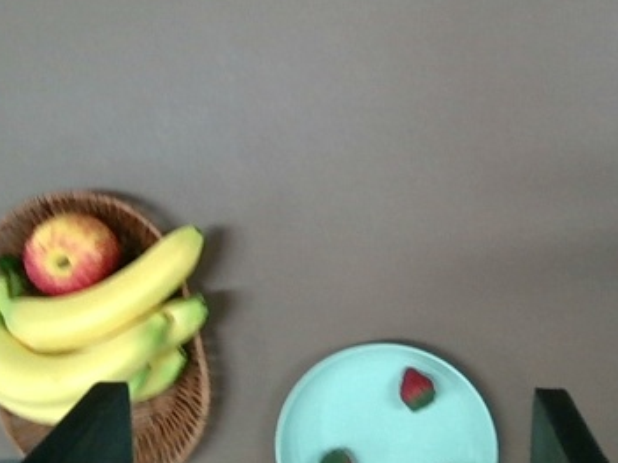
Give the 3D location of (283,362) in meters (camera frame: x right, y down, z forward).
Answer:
(-0.022, 0.121, 0.653)

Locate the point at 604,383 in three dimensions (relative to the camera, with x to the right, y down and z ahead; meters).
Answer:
(0.270, 0.139, 0.611)

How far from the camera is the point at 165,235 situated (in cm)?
65.2

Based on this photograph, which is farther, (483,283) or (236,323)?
(236,323)

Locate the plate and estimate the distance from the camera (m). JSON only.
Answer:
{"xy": [374, 421], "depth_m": 0.645}

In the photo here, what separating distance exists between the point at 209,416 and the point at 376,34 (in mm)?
390

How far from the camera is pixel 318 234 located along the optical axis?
630mm

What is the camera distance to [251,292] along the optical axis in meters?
0.648

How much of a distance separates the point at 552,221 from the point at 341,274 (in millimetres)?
197

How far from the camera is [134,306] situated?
0.579m

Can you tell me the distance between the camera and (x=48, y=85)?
0.647m

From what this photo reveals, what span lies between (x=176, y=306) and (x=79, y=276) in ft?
0.278

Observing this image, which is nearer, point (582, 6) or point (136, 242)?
point (582, 6)

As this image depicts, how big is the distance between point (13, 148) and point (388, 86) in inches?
14.04

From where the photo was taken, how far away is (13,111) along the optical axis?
0.655 metres

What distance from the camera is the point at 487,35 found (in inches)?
22.89

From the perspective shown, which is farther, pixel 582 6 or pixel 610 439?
pixel 610 439

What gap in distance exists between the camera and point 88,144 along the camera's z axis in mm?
649
